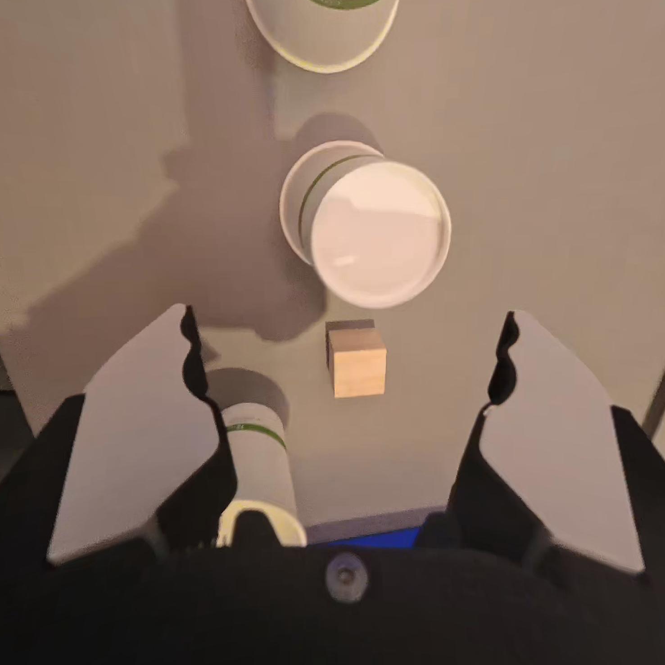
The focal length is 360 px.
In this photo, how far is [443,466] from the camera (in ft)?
1.219

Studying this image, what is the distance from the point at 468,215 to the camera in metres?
0.267

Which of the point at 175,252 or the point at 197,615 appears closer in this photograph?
the point at 197,615

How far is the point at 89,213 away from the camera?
240 mm

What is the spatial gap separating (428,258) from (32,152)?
241mm

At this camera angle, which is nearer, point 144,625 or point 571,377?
point 144,625

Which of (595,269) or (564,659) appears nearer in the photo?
(564,659)

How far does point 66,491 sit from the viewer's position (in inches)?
2.59

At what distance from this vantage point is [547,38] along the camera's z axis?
0.225 meters

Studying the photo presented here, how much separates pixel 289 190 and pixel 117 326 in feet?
0.525

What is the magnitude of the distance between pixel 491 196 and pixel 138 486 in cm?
28.1

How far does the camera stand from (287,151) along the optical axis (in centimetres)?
23.7

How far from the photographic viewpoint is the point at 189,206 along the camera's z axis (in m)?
0.245

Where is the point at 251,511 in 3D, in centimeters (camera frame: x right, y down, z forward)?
(-1.3, 2.9, 6.1)

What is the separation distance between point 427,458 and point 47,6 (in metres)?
0.423

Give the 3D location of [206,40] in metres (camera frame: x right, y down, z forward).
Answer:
(-0.071, -0.168, 0.209)

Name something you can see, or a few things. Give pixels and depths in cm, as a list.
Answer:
- upside-down white paper cup (375, 227): 15.5 cm
- upright cup (258, 470): 24.2 cm
- wooden cube (359, 367): 26.6 cm

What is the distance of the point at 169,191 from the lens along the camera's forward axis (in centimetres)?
24.0
